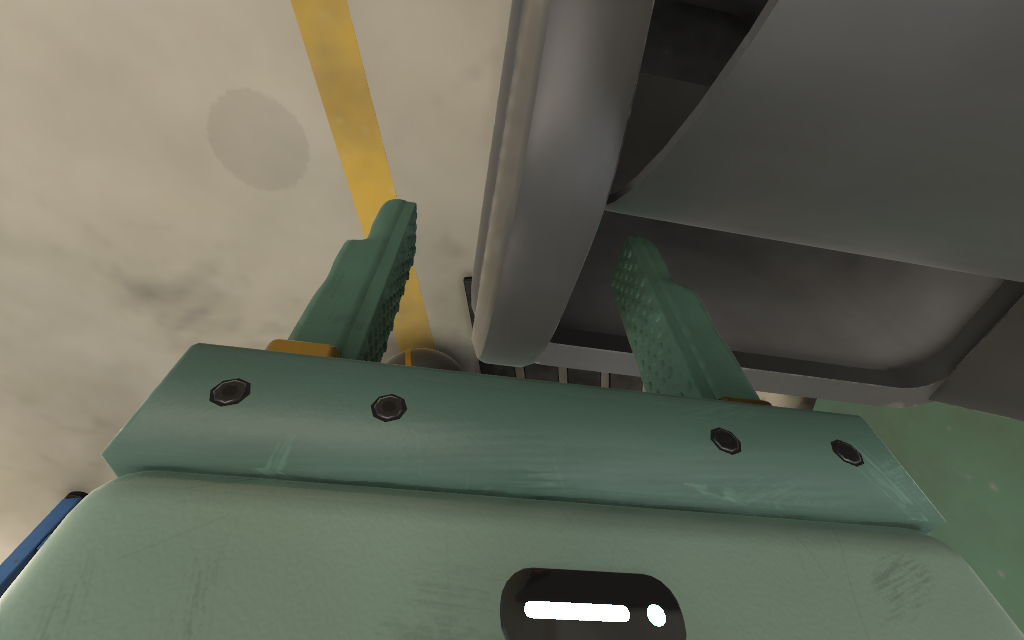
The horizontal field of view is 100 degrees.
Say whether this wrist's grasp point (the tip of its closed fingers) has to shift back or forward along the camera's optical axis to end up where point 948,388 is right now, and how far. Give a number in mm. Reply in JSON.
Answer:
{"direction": "forward", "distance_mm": 111}

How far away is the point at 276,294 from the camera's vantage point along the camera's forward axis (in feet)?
2.181

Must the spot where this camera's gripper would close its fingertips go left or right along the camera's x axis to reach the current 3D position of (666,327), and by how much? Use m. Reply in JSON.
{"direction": "right", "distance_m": 0.037}

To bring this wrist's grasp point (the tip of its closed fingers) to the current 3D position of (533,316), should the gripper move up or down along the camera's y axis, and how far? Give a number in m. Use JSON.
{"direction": "down", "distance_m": 0.025}

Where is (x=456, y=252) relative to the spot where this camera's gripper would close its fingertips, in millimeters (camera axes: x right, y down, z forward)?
(-85, -73, 486)

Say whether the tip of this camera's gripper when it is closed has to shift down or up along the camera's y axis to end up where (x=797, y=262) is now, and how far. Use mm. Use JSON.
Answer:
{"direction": "up", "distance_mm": 26}

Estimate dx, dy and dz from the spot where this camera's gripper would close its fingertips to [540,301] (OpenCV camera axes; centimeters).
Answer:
(0.5, 2.1, -3.3)

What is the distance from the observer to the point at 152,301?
665 millimetres

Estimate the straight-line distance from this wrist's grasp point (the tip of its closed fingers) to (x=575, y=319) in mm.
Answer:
137

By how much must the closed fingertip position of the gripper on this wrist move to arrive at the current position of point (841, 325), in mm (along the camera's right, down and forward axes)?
(251, 31, 180)

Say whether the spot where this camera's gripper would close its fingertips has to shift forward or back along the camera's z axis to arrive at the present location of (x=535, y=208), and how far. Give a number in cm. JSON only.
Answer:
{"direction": "back", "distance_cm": 5.4}

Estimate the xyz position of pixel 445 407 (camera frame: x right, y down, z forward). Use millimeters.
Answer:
(-9, 13, 61)

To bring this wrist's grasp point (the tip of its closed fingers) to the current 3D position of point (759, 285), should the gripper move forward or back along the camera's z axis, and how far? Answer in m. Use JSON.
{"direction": "forward", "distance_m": 0.224}

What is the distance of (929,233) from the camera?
99mm

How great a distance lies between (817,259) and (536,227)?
38.5 cm

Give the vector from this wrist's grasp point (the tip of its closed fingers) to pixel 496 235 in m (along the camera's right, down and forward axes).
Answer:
(-0.007, 0.000, -0.016)

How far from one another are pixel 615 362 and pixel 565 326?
0.040 meters

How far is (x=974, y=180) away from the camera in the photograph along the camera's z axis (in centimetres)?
7.8

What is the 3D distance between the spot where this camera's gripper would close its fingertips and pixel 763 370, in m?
0.188

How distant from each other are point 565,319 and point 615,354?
0.045 meters
